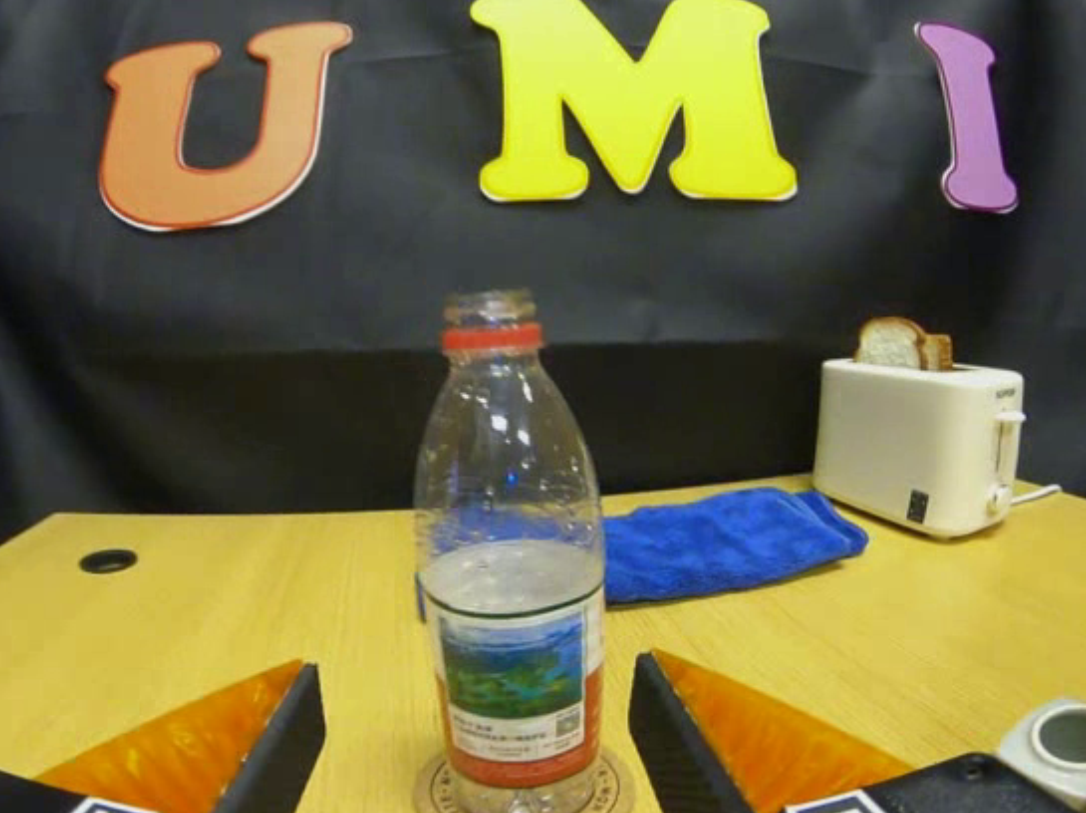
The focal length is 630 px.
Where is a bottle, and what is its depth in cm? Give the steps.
Location: (503, 493)
Edges: (418, 563), (603, 554)
Apparent span = sqrt((603 - 418)**2 + (563 - 554)**2) = 185 px
Real span ~ 5.0 cm
Depth = focal length * real span / apparent span = 630 * 5.0 / 185 = 17.0 cm
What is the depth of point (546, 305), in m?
0.55
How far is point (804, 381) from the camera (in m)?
0.57
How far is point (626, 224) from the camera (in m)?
0.55
